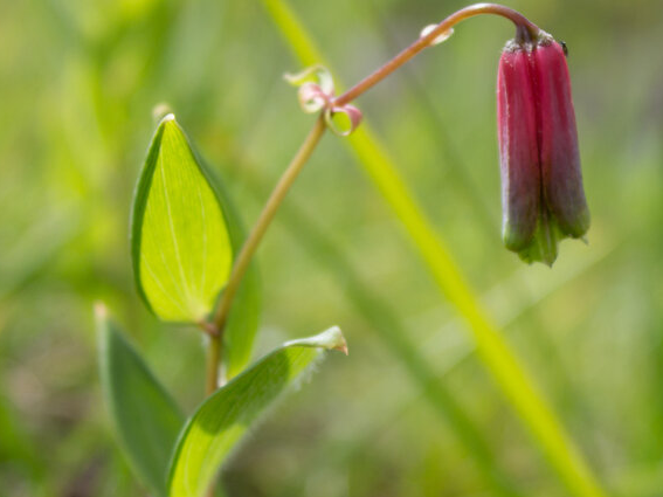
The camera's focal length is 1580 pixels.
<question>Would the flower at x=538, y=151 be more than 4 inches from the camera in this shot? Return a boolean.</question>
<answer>True</answer>
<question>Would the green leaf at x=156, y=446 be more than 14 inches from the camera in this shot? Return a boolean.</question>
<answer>False</answer>
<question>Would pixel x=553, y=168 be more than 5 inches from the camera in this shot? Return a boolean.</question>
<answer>True</answer>
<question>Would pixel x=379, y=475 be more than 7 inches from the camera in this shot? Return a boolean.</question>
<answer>True</answer>
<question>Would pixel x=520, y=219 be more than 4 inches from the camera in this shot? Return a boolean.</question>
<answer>True</answer>
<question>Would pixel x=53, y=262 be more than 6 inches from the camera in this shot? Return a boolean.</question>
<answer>True</answer>
